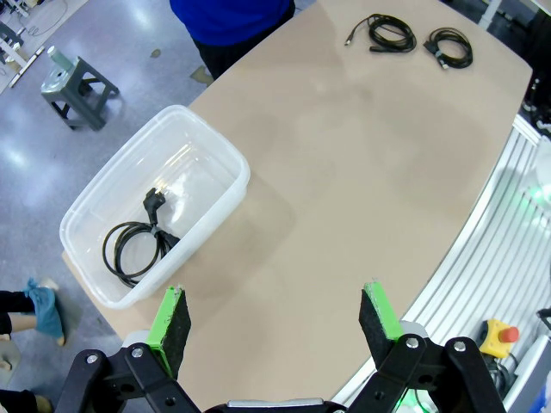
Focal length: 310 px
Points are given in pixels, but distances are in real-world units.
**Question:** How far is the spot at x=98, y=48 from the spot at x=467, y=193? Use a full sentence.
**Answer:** The distance of the spot at x=98, y=48 from the spot at x=467, y=193 is about 2.61 meters.

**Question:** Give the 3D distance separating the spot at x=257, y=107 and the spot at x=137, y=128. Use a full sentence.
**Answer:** Measured point to point, the spot at x=257, y=107 and the spot at x=137, y=128 are 1.38 meters apart.

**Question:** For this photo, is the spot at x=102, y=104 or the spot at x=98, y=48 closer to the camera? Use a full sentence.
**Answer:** The nearer to the camera, of the spot at x=102, y=104 and the spot at x=98, y=48, is the spot at x=102, y=104.

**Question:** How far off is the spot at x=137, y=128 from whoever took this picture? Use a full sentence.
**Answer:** The camera sees the spot at x=137, y=128 at a depth of 1.72 meters.

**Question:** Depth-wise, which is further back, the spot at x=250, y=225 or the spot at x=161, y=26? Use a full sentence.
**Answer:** Out of the spot at x=250, y=225 and the spot at x=161, y=26, the one further from the camera is the spot at x=161, y=26.

